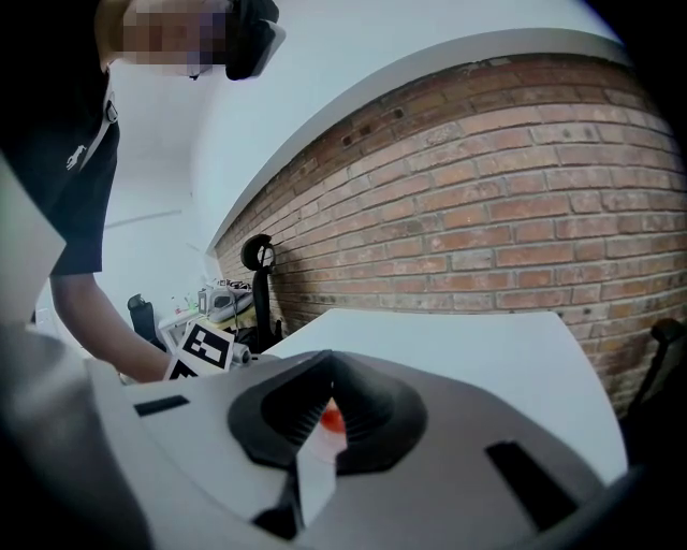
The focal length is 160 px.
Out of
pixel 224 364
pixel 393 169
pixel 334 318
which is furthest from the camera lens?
pixel 334 318

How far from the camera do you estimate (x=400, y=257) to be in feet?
1.55

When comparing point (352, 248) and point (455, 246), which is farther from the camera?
point (352, 248)

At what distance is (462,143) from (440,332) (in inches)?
18.80

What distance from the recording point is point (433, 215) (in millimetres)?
384

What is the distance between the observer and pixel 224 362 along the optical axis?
153mm

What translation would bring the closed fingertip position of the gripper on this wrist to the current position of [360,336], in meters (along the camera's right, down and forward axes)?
(0.059, 0.128, 0.348)

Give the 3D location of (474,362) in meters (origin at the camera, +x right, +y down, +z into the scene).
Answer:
(0.253, 0.168, 0.238)

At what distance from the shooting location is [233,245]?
1295 millimetres

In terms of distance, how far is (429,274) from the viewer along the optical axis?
0.43 m

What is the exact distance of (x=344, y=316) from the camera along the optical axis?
1.997 ft

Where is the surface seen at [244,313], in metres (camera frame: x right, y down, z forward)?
(-0.653, 0.257, 0.979)

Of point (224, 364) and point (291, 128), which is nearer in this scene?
point (224, 364)

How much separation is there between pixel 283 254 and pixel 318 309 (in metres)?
0.34

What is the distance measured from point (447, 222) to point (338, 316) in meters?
0.48

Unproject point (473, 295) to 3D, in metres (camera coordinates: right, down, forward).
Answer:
(0.354, 0.058, 0.367)

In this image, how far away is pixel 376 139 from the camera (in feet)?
1.31

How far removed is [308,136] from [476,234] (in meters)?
0.59

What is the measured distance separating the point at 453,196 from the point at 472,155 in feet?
0.38

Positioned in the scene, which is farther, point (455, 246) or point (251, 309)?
point (251, 309)

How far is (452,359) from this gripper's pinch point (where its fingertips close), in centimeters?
30.5

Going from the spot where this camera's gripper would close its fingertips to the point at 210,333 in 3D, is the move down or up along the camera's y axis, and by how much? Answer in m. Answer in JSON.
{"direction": "down", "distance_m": 0.021}

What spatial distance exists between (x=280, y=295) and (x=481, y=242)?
3.252 feet

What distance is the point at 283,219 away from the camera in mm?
756

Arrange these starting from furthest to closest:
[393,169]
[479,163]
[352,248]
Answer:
[352,248], [393,169], [479,163]

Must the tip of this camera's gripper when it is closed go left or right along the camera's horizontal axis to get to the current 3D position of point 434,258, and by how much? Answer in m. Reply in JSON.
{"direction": "right", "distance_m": 0.260}

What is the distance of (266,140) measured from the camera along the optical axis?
1.597ft
